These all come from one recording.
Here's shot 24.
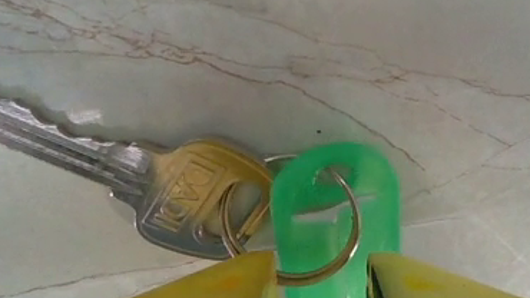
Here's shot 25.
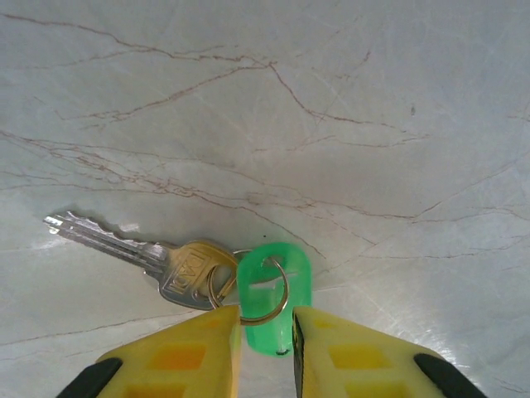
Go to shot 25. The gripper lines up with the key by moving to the left.
